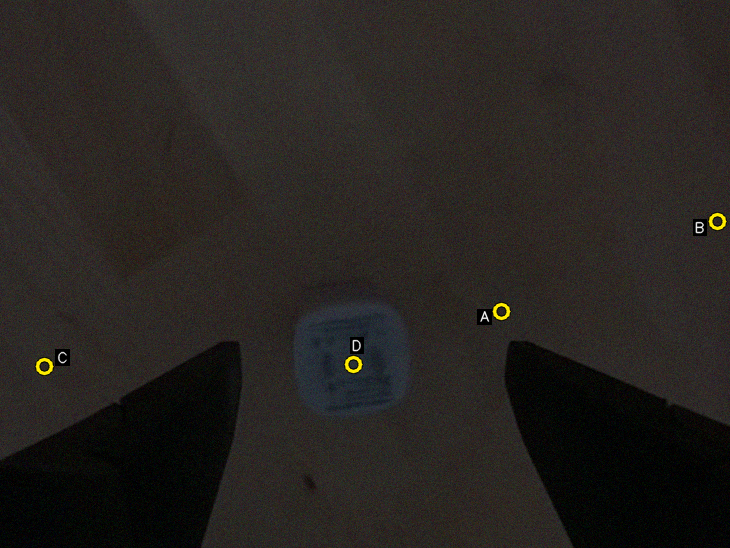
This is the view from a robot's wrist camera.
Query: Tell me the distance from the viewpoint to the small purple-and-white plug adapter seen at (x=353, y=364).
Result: 0.125 m
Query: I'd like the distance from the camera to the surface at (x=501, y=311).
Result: 0.164 m
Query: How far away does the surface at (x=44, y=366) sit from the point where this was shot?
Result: 0.148 m
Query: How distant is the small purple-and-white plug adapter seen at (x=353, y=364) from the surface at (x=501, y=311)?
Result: 0.063 m
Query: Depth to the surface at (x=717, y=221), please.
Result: 0.168 m
